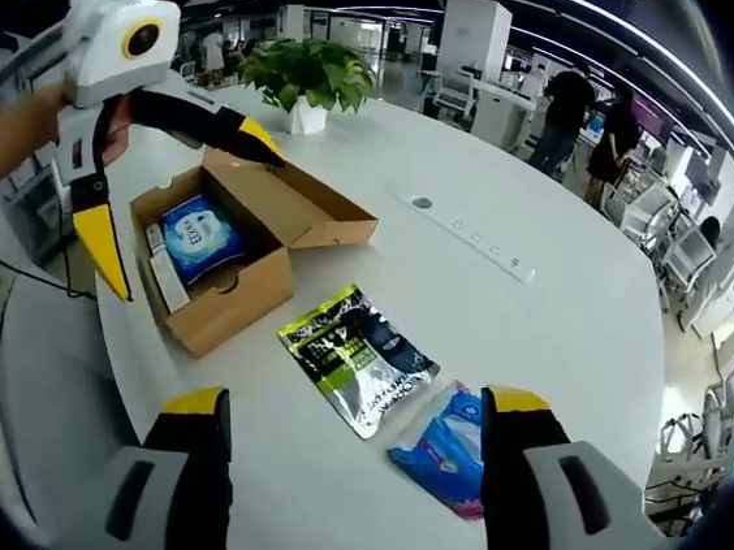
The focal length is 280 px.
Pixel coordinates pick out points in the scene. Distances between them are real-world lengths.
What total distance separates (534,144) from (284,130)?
8.602 feet

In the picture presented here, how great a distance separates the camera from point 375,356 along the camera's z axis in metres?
0.304

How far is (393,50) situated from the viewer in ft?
14.697

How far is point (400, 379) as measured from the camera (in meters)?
0.291

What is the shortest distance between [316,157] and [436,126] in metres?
0.547

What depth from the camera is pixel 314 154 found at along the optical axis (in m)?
0.630

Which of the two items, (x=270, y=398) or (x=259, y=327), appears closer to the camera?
(x=270, y=398)

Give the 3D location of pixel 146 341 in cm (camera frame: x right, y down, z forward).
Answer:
(-29.2, 9.0, 27.0)

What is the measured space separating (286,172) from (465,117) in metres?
2.986

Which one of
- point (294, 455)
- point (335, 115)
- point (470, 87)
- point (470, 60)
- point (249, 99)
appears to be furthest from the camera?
point (470, 60)

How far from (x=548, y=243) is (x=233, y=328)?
0.600m

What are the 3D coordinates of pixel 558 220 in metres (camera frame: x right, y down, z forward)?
(0.498, -0.139, 0.573)

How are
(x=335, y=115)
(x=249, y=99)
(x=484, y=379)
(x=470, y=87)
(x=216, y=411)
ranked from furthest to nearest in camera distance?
1. (x=470, y=87)
2. (x=249, y=99)
3. (x=335, y=115)
4. (x=484, y=379)
5. (x=216, y=411)

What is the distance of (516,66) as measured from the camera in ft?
12.322

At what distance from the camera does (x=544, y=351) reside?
0.327 metres

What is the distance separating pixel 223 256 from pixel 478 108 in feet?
10.221

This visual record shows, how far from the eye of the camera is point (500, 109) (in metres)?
2.286

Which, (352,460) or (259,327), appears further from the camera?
(259,327)

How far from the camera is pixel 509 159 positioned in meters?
0.790

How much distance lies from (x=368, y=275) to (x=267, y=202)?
18.4cm

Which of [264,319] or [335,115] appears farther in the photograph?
[335,115]

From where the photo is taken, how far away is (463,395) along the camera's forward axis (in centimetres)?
23.8

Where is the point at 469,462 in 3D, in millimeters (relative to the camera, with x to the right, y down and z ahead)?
(89, 159, 182)
